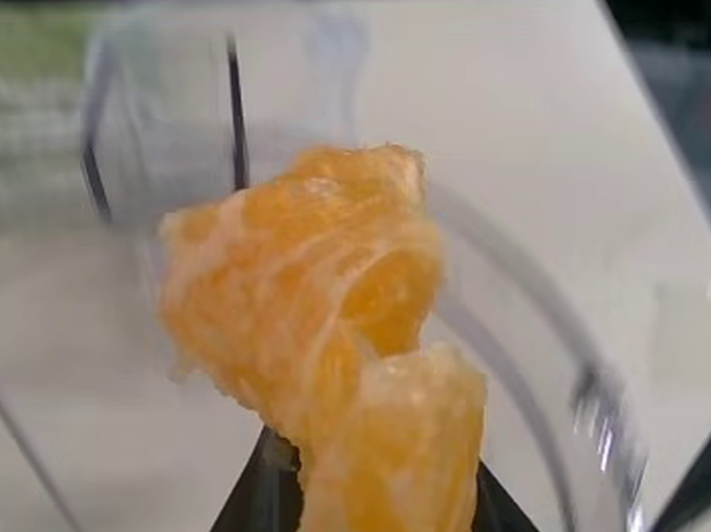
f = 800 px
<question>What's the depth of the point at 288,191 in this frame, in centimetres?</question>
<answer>Depth: 8.2 centimetres.</answer>
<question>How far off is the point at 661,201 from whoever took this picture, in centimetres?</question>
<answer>Roughly 40.3 centimetres from the viewpoint.</answer>
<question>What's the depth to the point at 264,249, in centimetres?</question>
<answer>Roughly 7.8 centimetres.</answer>
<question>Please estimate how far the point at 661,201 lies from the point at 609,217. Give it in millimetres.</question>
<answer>My estimate is 32 millimetres.</answer>
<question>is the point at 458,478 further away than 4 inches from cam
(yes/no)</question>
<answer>No</answer>
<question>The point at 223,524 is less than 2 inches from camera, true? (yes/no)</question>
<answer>No</answer>
